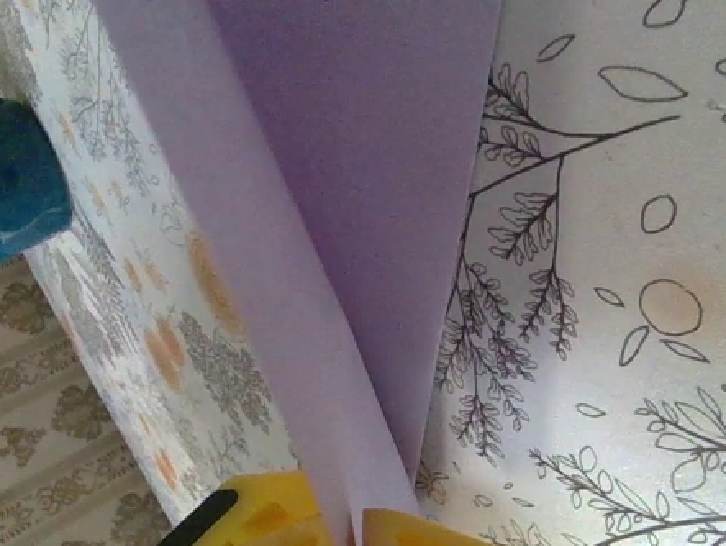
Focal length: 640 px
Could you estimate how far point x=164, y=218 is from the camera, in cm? About 25.1 cm from the camera.
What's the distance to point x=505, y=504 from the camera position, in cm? The camera is 14.3 cm from point x=505, y=504.
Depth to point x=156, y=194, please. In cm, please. Approximately 24.6 cm.
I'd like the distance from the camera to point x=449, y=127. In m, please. 0.105 m from the camera.
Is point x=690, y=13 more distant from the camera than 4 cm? yes
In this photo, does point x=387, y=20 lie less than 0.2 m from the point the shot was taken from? yes
